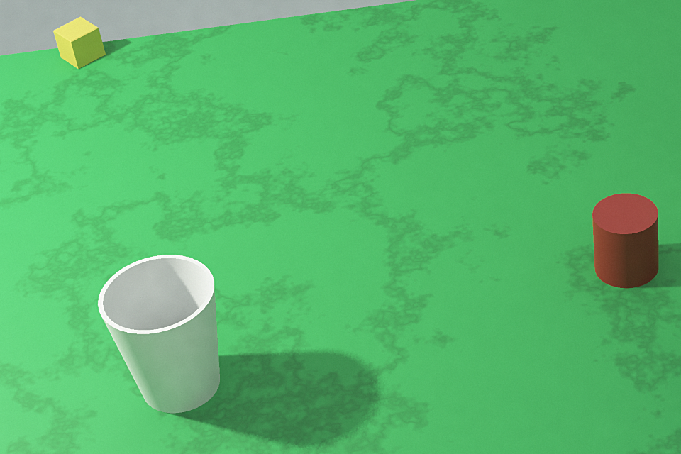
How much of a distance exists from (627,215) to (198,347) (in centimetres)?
29.1

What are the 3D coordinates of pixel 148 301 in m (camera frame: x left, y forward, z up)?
(0.123, 1.029, -0.048)

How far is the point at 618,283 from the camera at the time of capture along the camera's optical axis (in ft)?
3.46

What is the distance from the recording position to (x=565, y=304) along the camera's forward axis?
1050 mm

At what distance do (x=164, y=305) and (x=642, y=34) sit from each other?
48.0 cm

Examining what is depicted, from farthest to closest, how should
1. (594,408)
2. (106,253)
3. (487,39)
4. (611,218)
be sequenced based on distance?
1. (487,39)
2. (106,253)
3. (611,218)
4. (594,408)

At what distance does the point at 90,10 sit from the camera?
3099 mm

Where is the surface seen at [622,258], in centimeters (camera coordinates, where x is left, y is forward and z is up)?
(-18.3, 103.9, -2.0)

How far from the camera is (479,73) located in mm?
1271

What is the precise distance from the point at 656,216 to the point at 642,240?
19mm

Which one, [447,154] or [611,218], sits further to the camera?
[447,154]

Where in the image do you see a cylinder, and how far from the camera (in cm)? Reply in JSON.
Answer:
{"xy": [626, 240], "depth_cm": 102.8}

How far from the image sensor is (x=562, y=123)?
120.5 centimetres

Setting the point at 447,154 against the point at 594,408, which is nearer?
the point at 594,408

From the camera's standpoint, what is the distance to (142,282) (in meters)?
1.02

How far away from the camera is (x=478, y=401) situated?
0.99 meters

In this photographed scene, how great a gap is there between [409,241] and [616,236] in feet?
0.52

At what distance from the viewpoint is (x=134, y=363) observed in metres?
0.99
